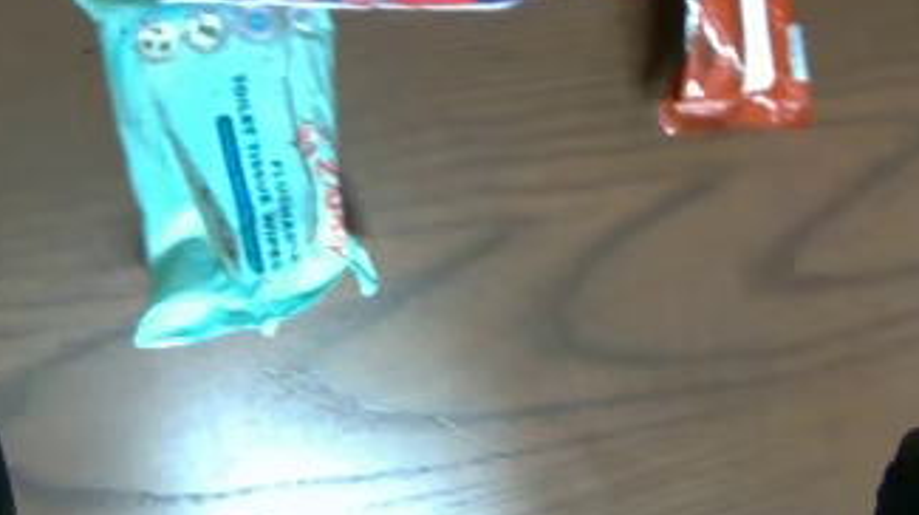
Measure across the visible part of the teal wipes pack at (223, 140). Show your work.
True size ≈ 6.7 cm
Edge pixels: (128, 158), (334, 120)
Size in the image = √((334 - 128)² + (158 - 120)²) = 209 px
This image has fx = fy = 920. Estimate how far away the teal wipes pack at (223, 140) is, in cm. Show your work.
Depth = focal length × true size / size in the image = 920 × 6.7 / 209 = 29.5 cm
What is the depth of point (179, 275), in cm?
28.5
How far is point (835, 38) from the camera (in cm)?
36.6
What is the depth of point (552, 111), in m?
0.341
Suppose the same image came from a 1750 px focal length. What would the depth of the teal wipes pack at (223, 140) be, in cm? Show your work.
Depth = focal length × true size / size in the image = 1750 × 6.7 / 209 = 56.1 cm
